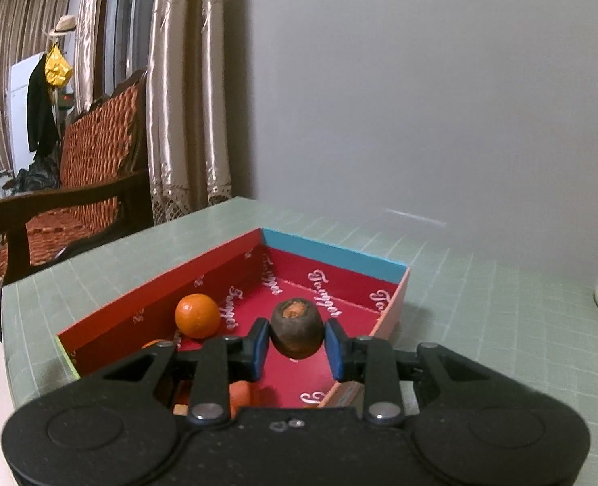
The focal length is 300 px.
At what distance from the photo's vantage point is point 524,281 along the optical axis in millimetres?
327

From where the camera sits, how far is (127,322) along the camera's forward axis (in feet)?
0.674

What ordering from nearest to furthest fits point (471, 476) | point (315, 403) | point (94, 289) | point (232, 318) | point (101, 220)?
point (471, 476), point (315, 403), point (232, 318), point (94, 289), point (101, 220)

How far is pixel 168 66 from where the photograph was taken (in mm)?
560

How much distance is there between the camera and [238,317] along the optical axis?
276 mm

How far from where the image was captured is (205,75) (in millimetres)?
598

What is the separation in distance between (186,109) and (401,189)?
512 millimetres

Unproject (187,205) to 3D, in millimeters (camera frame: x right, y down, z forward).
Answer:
(-270, -91, 692)

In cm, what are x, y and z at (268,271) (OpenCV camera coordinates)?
(-3.5, 3.2, 34.4)

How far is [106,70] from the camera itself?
141.1cm

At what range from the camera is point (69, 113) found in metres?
1.778

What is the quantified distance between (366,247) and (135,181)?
0.626 m

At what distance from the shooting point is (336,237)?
1.527 ft

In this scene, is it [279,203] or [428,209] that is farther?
[279,203]

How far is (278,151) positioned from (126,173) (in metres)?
0.454

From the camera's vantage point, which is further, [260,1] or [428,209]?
[260,1]

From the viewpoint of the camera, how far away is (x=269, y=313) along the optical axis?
11.15 inches

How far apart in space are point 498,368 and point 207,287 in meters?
0.280

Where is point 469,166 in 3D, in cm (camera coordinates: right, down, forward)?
(26.7, -12.3, 40.8)

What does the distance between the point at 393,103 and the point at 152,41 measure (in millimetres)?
597

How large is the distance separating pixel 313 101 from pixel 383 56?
0.172 metres

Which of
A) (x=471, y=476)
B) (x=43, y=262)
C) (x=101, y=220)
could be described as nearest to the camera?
(x=471, y=476)
